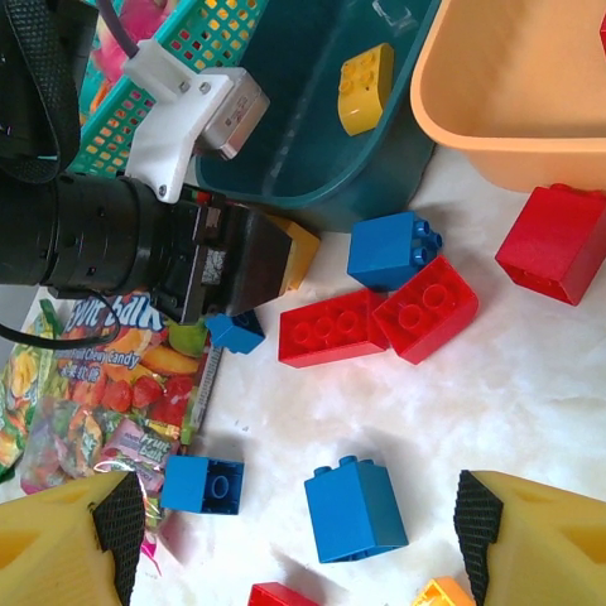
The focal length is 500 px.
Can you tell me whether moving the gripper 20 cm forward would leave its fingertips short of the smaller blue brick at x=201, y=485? No
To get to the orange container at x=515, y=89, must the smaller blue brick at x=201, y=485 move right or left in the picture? right
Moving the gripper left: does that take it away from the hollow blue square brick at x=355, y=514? Yes
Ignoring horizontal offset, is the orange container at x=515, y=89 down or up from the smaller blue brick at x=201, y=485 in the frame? up
